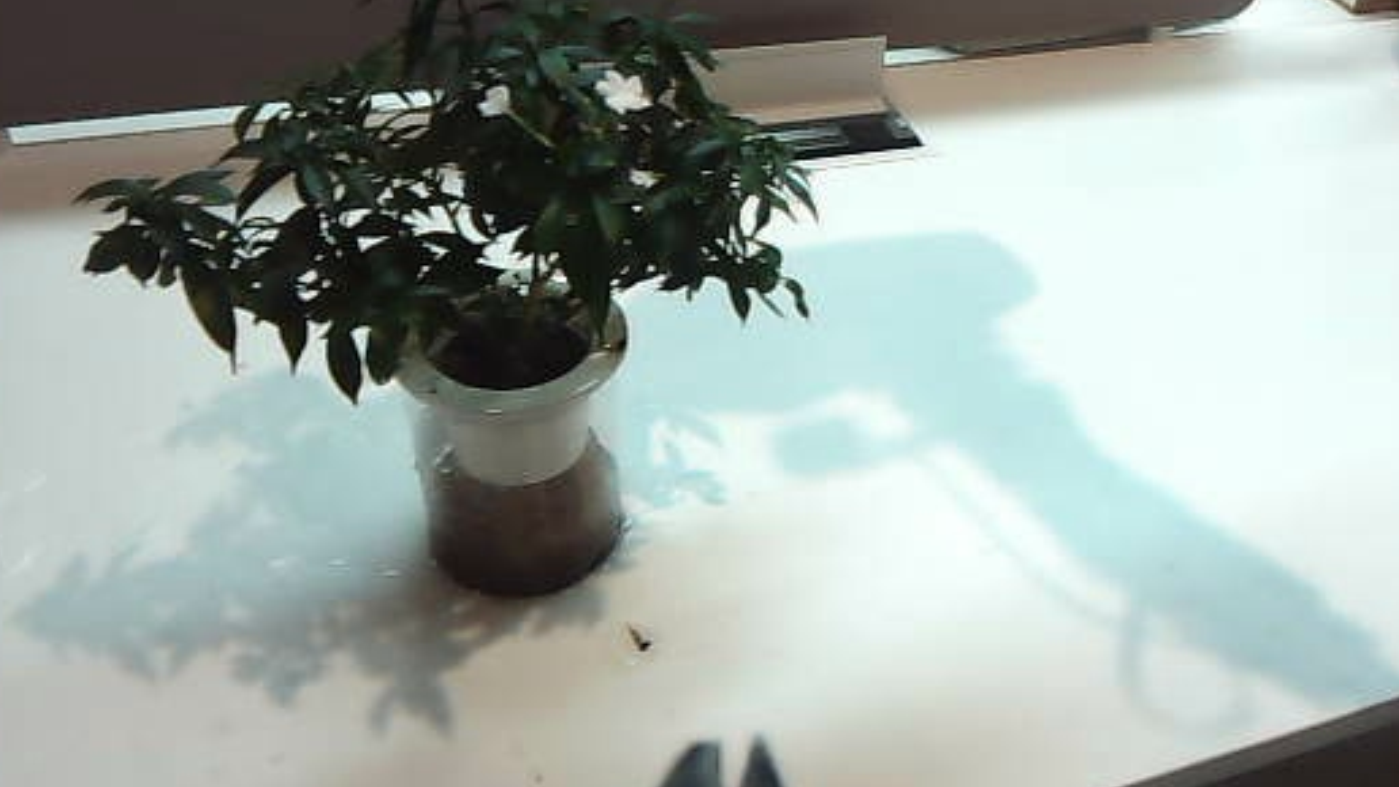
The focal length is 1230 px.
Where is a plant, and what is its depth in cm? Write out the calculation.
Pixel: (530, 158)
Edge pixels: (88, 268), (724, 105)
Size in the image = √((724 - 88)² + (268 - 105)²) = 657 px
Real size ≈ 24.1 cm
Distance from the camera = focal length × real size / size in the image = 1230 × 24.1 / 657 = 45.1 cm
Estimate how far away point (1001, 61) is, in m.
1.194
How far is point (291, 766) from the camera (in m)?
0.558
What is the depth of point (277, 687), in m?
0.587
